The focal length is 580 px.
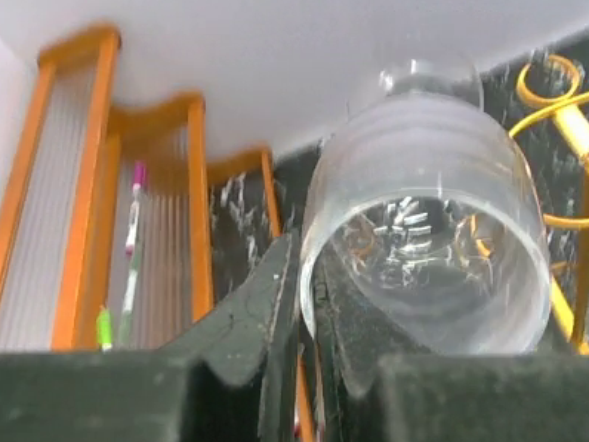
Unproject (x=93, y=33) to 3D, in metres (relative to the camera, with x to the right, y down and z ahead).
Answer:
(-0.236, -0.221, 0.675)

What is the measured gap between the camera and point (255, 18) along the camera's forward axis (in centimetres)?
71.3

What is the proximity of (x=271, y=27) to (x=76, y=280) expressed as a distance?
423 millimetres

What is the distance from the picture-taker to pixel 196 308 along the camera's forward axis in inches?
22.31

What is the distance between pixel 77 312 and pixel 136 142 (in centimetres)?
39.5

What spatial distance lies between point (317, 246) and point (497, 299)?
0.177 feet

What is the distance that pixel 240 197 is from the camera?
33.15 inches

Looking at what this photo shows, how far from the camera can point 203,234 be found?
62.2 centimetres

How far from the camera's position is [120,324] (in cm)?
59.1

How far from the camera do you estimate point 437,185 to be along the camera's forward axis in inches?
5.32

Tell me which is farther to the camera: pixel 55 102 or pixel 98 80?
pixel 55 102

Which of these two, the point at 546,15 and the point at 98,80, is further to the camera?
the point at 546,15

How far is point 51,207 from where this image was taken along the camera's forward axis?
1.955ft

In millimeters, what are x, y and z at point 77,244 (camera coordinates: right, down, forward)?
(-177, 19, 481)

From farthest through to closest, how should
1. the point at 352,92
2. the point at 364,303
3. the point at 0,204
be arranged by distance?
the point at 352,92
the point at 0,204
the point at 364,303

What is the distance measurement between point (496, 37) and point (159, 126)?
1.604 feet

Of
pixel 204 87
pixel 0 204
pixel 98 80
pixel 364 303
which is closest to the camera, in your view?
pixel 364 303

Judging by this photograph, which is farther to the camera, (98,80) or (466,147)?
(98,80)

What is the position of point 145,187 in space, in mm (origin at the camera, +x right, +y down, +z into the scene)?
(-183, -43, 722)

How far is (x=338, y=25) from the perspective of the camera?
74.4 cm

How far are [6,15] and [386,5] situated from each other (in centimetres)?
45.7

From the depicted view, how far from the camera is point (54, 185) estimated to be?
614 mm

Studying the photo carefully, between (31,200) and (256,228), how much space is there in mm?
307
